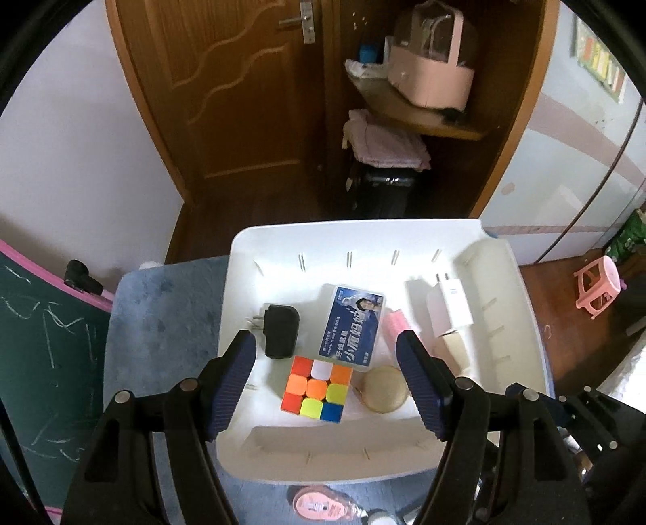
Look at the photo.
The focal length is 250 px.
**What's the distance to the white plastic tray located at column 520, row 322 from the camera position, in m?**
0.199

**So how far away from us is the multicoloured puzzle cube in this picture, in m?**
0.196

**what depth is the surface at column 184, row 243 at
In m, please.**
1.118

